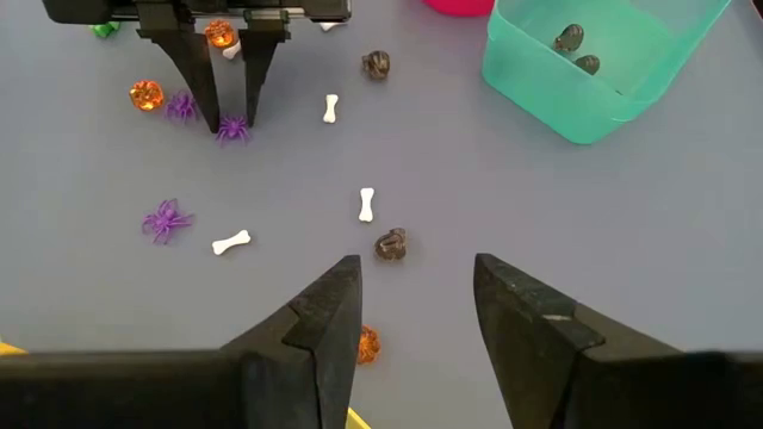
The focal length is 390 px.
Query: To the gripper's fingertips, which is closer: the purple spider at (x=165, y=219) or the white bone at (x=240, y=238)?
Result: The white bone.
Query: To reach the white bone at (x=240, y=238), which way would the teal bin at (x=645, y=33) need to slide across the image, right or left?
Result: Left.
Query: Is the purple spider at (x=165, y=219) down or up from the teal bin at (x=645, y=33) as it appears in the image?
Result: Down.
